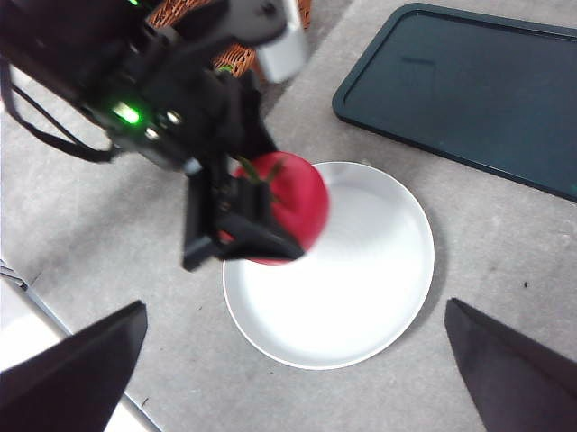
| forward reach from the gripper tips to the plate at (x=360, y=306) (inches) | 7 |
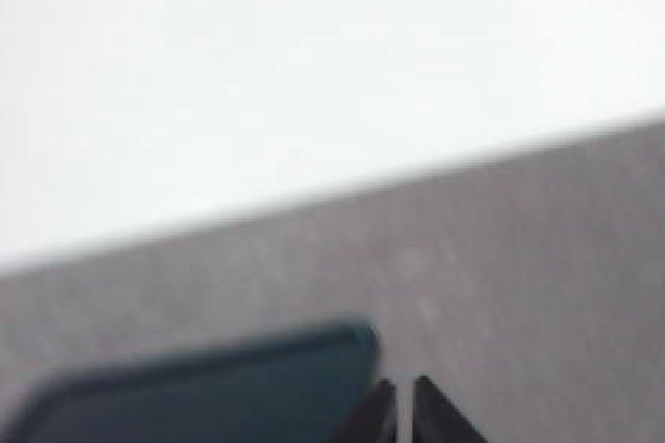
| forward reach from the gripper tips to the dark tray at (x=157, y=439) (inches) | 10 |
